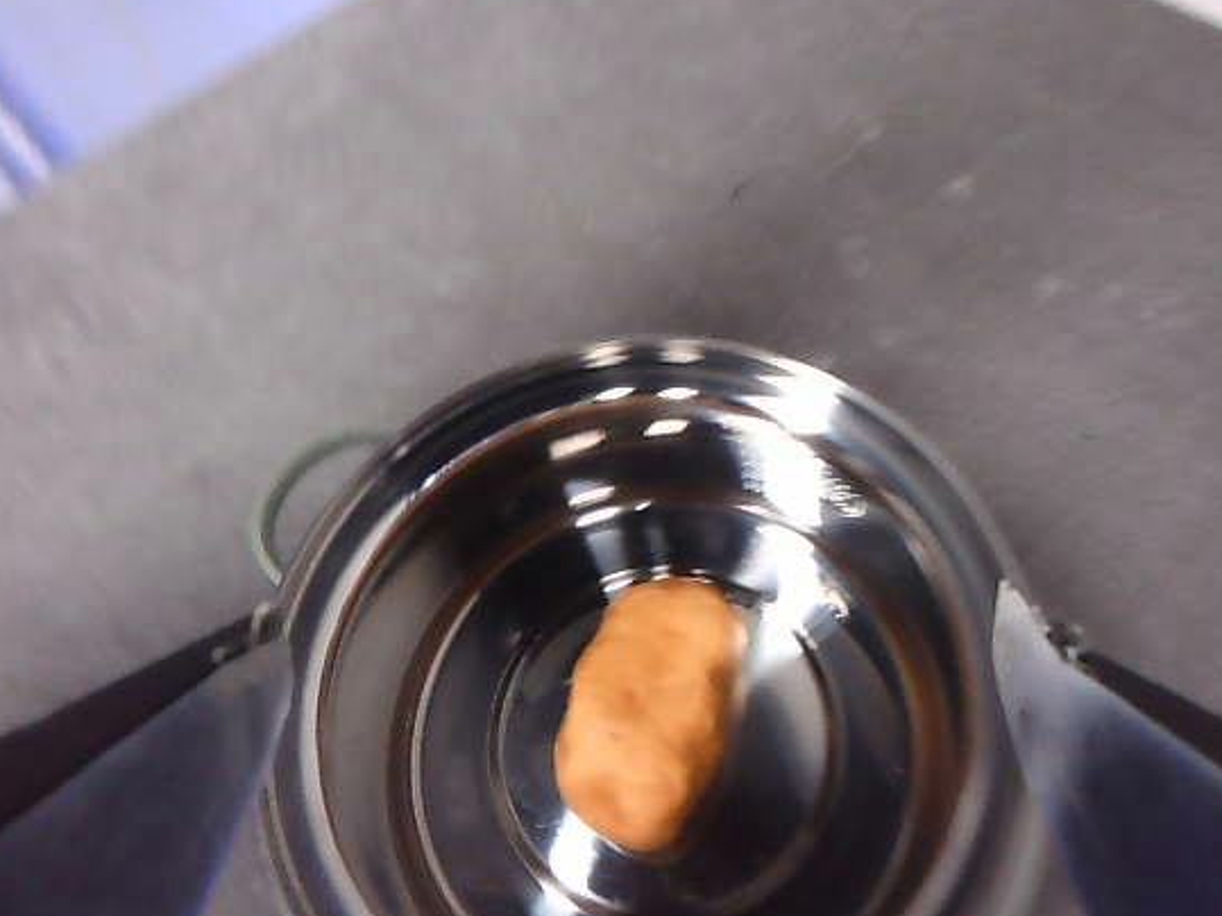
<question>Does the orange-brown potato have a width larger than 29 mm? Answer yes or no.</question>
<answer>Yes.</answer>
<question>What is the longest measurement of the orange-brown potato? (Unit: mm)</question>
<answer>Around 93 mm.</answer>
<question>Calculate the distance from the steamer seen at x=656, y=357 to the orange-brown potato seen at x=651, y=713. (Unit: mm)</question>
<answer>Around 120 mm.</answer>
